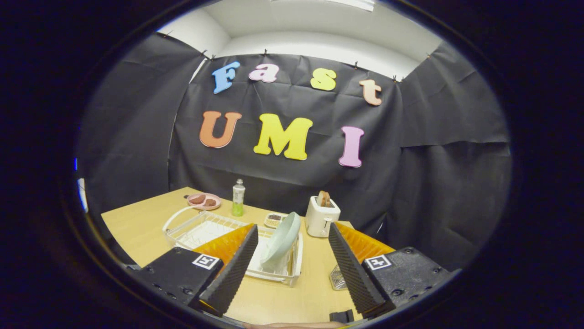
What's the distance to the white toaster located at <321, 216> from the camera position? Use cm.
58.5 cm

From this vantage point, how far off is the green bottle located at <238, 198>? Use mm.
669 mm

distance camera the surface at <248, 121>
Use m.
0.903 m

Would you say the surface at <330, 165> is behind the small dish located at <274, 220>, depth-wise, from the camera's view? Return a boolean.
True

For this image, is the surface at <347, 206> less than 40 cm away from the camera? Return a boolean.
False

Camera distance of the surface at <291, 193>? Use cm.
91.9 cm

